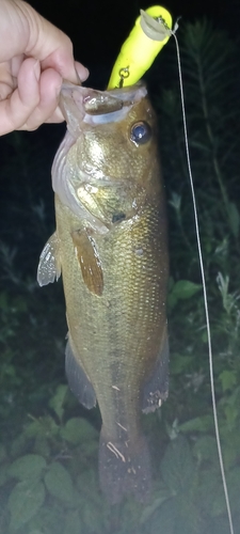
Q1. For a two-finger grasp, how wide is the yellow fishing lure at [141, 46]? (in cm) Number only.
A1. 2

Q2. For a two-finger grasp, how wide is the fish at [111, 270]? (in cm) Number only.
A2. 10

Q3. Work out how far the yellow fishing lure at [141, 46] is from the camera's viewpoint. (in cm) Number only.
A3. 52

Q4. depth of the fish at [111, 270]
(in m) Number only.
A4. 0.58

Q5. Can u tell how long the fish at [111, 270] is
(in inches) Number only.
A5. 13

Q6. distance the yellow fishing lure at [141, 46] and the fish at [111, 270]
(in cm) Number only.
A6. 18

